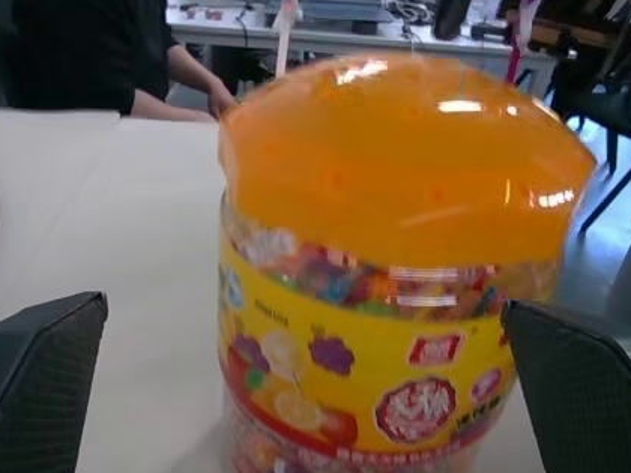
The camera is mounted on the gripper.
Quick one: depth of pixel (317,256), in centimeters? Approximately 18.1 centimeters.
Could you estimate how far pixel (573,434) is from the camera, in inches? Roughly 3.2 inches from the viewpoint.
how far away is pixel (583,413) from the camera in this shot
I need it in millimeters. 80 millimeters or so.
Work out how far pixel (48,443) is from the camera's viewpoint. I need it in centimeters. That's 7.0 centimeters.
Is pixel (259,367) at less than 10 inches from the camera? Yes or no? Yes.
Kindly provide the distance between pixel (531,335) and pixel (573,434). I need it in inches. Best guess: 0.8 inches.
